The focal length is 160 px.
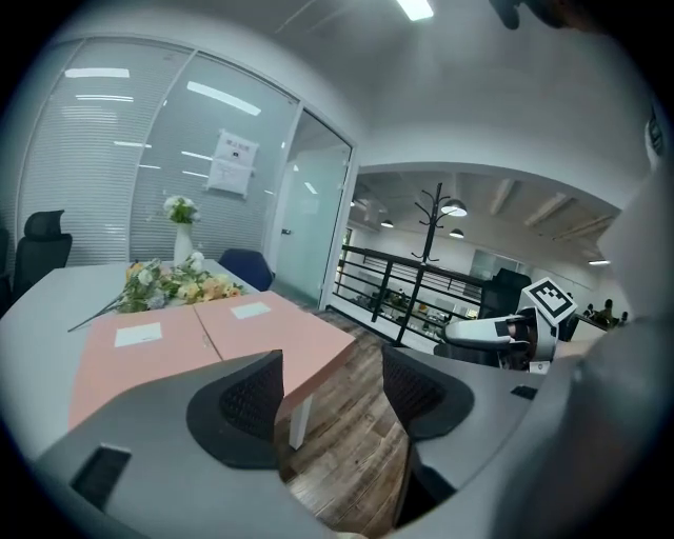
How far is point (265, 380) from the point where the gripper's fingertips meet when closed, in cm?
6.1

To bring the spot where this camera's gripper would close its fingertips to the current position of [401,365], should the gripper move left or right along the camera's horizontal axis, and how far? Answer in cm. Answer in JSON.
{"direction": "right", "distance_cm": 2.6}

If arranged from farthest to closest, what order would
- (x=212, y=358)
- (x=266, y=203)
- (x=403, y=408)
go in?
(x=266, y=203) → (x=212, y=358) → (x=403, y=408)

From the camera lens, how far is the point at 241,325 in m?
0.291

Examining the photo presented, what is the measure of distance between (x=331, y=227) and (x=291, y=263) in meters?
0.852

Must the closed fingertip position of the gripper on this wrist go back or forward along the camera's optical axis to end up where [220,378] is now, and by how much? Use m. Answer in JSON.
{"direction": "back", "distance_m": 0.063}

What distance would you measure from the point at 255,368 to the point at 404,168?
236.5 centimetres

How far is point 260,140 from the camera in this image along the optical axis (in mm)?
1054

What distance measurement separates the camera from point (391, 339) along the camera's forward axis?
172.5cm

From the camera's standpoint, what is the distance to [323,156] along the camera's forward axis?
70.83 inches

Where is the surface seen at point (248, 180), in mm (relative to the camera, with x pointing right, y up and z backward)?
(-719, 763, -1114)

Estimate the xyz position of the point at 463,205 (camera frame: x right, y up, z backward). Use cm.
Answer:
(238.8, 124.3, -235.1)

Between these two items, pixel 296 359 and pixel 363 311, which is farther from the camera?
pixel 363 311

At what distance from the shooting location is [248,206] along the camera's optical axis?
1.201 metres

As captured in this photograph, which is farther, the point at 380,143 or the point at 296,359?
the point at 380,143

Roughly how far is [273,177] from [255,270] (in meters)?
0.863

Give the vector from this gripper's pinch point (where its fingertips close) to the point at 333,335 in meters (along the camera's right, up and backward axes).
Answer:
(-0.012, -0.085, -0.227)

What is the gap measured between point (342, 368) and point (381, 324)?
919mm

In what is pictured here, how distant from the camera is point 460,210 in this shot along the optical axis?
7.831 ft

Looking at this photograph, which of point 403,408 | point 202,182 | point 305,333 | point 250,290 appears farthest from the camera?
point 202,182

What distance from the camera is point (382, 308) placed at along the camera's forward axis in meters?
2.003

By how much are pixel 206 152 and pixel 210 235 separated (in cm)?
63.6

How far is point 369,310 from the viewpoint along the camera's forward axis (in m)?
2.193

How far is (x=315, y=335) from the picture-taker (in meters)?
0.325

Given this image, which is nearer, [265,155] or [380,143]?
[265,155]

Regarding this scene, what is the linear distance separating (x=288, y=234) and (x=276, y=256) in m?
0.454

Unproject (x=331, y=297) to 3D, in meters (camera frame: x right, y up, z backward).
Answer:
(-0.056, -0.363, -2.304)
